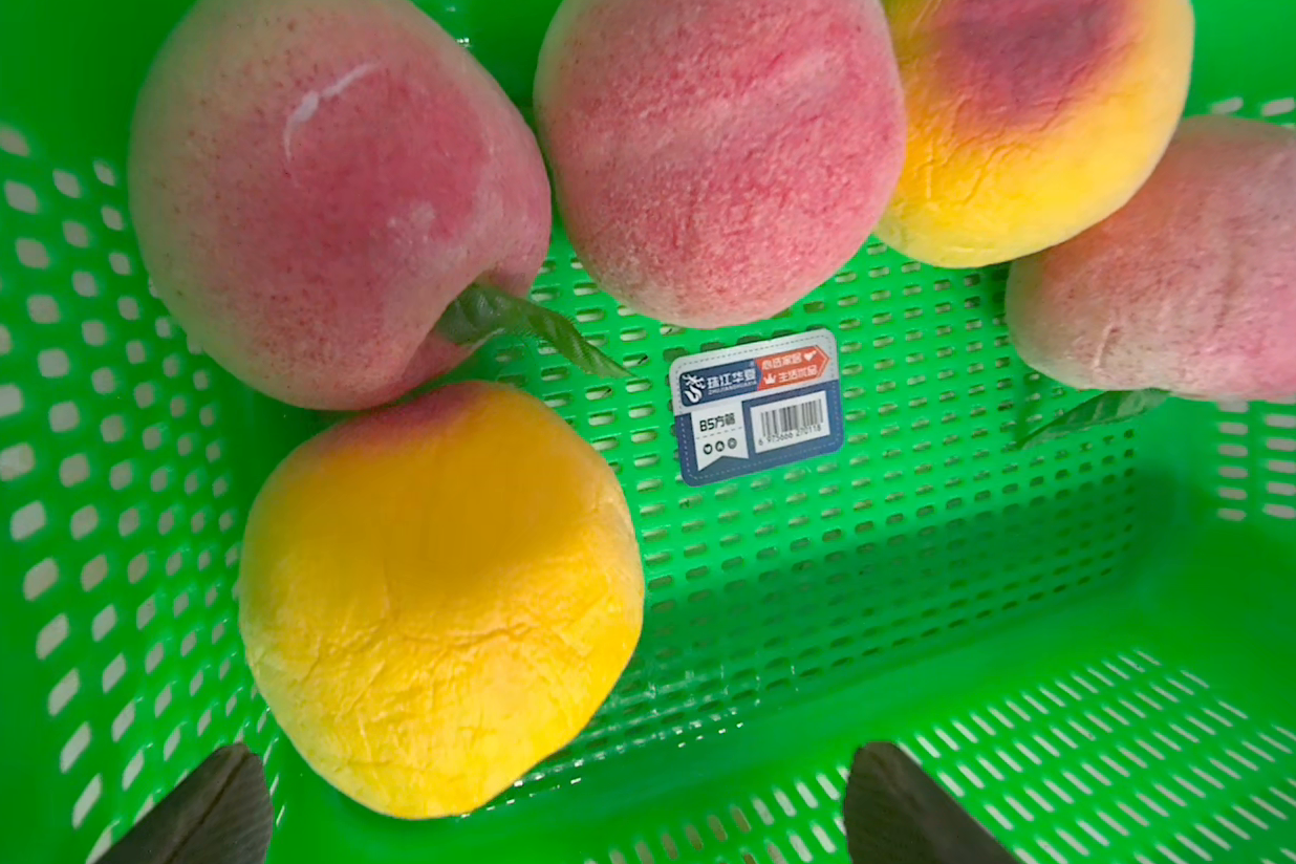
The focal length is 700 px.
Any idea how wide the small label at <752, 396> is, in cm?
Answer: 3 cm.
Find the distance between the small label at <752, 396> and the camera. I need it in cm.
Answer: 20 cm.
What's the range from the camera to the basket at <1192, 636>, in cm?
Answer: 24 cm.
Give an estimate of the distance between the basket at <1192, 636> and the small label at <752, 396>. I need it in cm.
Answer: 18 cm.
